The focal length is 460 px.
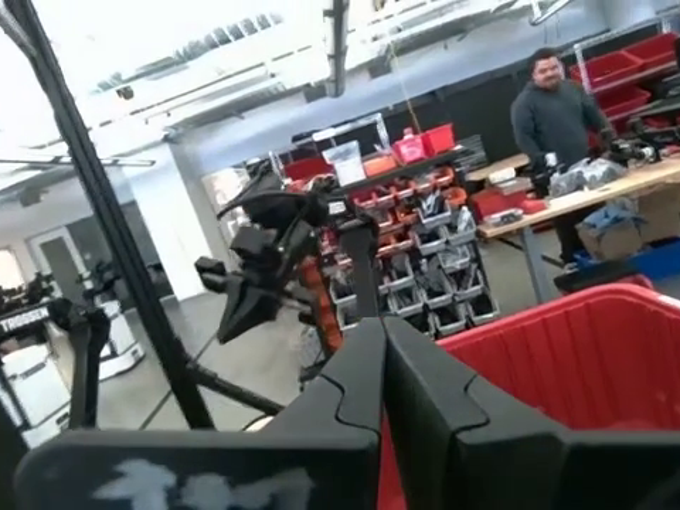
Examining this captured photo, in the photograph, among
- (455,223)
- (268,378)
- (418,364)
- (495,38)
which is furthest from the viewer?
(495,38)

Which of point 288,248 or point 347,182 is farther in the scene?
point 347,182

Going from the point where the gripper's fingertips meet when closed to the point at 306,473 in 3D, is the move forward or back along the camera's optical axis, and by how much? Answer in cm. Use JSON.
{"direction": "back", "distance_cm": 7.4}

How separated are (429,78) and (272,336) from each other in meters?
3.256

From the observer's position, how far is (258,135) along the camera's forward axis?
530.8 centimetres

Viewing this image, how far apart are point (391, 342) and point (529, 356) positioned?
62.0 cm

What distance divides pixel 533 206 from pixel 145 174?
4.552 m

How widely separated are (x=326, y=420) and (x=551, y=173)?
9.655ft

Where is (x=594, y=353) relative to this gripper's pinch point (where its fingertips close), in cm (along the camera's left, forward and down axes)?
(-34.7, 53.2, 11.9)

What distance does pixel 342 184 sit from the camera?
2.436 m

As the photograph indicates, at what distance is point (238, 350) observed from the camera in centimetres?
419.9

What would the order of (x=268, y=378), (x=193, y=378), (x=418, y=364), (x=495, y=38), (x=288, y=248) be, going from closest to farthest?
(x=418, y=364)
(x=288, y=248)
(x=193, y=378)
(x=268, y=378)
(x=495, y=38)

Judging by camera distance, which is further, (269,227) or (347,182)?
(347,182)

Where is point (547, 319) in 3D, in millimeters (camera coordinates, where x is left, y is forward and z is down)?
(-287, 635, 90)

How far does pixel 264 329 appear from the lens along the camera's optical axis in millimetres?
4526

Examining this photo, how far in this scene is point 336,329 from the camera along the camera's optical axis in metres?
2.966

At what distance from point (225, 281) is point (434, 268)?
79.05 inches

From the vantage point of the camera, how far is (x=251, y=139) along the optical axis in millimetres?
5310

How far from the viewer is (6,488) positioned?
2.239 metres

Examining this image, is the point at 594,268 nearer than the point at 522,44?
Yes

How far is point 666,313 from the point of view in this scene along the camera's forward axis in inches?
20.80

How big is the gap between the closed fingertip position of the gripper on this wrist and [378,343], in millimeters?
21

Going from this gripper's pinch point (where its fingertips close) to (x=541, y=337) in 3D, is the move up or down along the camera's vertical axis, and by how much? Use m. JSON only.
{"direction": "down", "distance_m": 0.096}

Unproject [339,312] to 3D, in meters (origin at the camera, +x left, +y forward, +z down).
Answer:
(0.006, 2.629, 0.330)

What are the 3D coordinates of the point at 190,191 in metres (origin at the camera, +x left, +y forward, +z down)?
(1.786, 5.442, -0.750)

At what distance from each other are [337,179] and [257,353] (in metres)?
2.114

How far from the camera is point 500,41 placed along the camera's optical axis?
4969 millimetres
